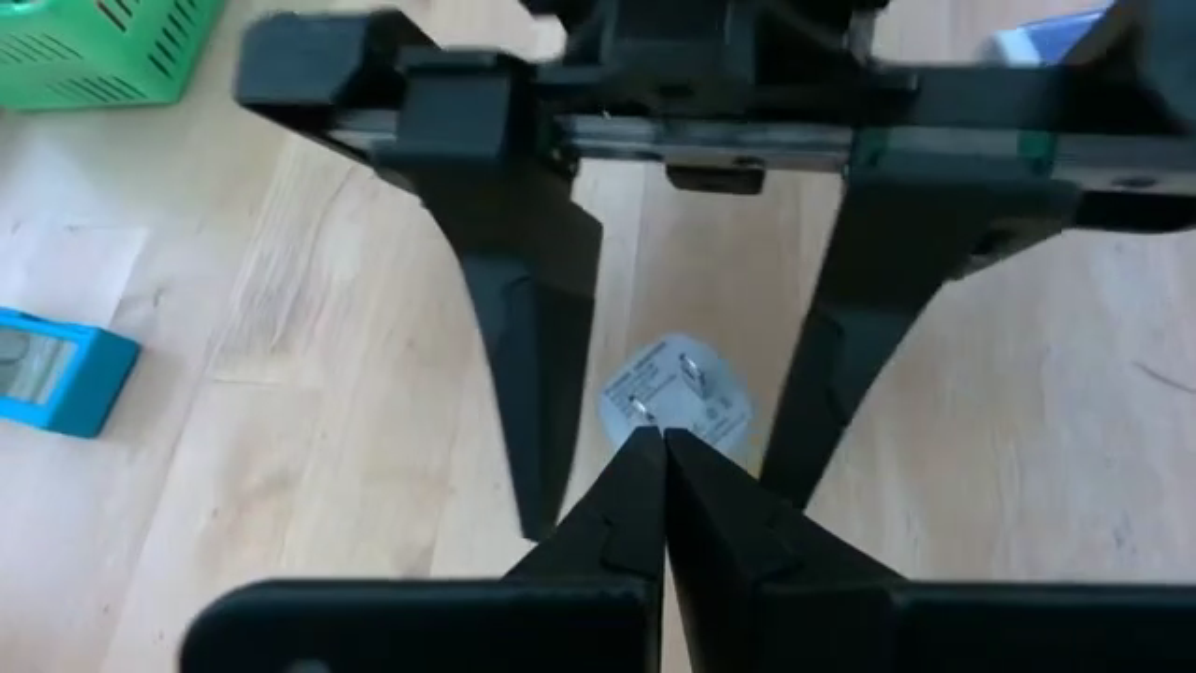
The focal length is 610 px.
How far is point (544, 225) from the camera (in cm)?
11.7
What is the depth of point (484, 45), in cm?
22.1
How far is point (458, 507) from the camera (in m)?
0.157
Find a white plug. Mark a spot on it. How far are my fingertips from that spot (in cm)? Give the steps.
Where the fingertips would meet: at (659, 448), depth ~ 11.0 cm
White plug: at (677, 389), depth ~ 12.6 cm
Ahead = object depth - fingertip depth = 12.6 - 11.0 = 1.6 cm
Right of the fingertips ~ 0.5 cm
Down from the fingertips ~ -0.9 cm
Total distance = sqrt(ahead**2 + right**2 + down**2) = sqrt(1.6**2 + 0.5**2 + (-0.9)**2) = 1.9 cm
